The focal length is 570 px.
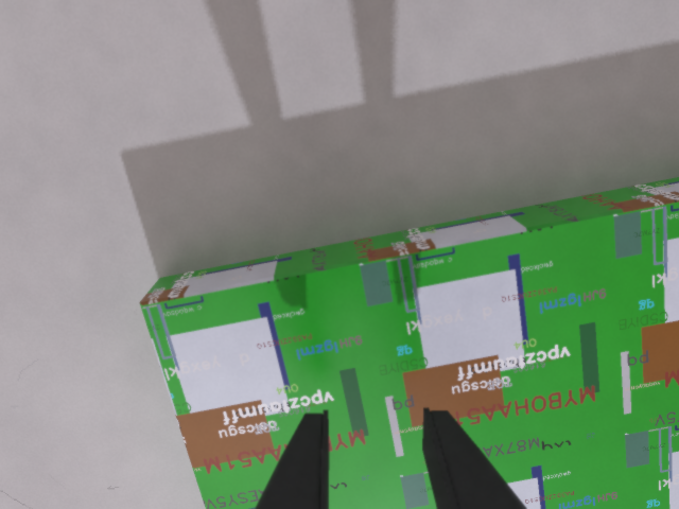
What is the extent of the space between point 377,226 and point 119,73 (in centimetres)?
8.7

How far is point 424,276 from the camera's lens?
160 millimetres

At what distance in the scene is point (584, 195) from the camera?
6.96 inches

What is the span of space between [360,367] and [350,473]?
0.037m

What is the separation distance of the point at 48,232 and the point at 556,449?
172 mm

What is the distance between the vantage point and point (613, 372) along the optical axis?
0.171 meters

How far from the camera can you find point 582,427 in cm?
17.6

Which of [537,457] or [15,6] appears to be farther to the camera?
[537,457]

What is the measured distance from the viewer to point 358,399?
171 mm

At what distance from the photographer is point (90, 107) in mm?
166

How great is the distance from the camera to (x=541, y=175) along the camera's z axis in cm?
17.6

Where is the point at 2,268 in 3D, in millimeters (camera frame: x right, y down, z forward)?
(-105, 4, 179)

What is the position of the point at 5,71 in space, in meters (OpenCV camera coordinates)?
(-0.094, -0.052, 0.163)

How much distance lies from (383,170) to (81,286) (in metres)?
0.102

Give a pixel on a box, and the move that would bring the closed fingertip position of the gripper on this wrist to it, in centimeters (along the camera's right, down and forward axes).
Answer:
(518,344), offset (4.3, -2.0, 1.5)

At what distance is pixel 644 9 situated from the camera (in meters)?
0.163
